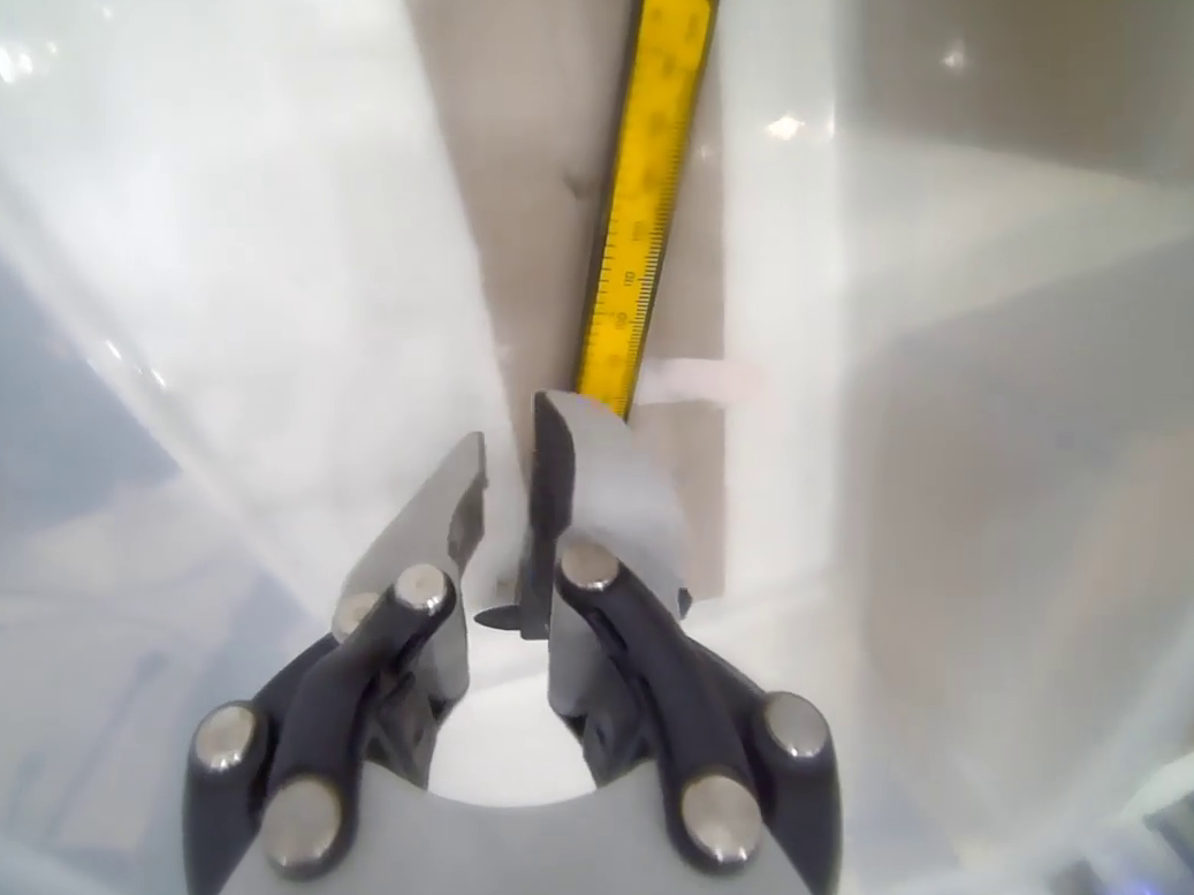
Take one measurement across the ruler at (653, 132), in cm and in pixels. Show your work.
True span ~ 1.5 cm
Endpoints: (615, 125), (688, 139)
Span in pixels = sqrt((688 - 615)**2 + (139 - 125)**2) = 74 px
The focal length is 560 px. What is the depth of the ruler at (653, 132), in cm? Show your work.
Distance from the camera = focal length * true span / span in pixels = 560 * 1.5 / 74 = 11.4 cm
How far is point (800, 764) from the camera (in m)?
0.064
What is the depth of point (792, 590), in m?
0.207
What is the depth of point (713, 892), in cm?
5.2
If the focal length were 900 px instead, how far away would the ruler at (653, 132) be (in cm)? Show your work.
Distance from the camera = focal length * true span / span in pixels = 900 * 1.5 / 74 = 18.2 cm
